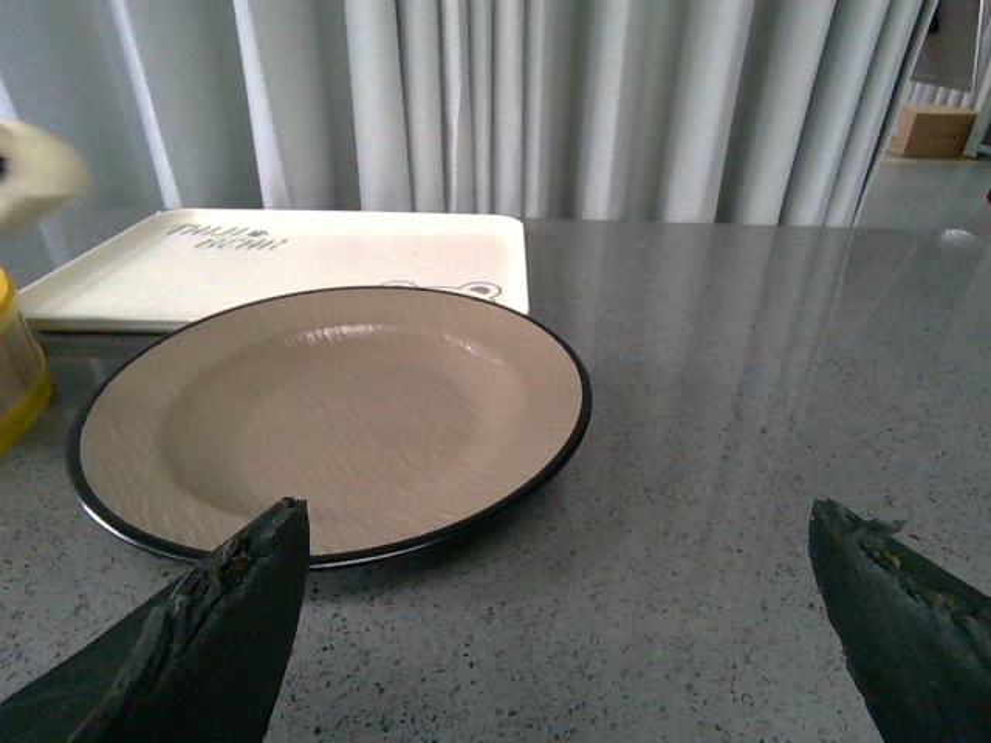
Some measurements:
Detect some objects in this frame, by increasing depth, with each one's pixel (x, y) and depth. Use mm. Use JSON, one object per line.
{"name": "beige plate", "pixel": [403, 418], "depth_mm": 313}
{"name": "yellow jar", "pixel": [25, 383], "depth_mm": 330}
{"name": "white rectangular tray", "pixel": [171, 270], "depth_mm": 539}
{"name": "white curtain", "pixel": [765, 112], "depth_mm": 653}

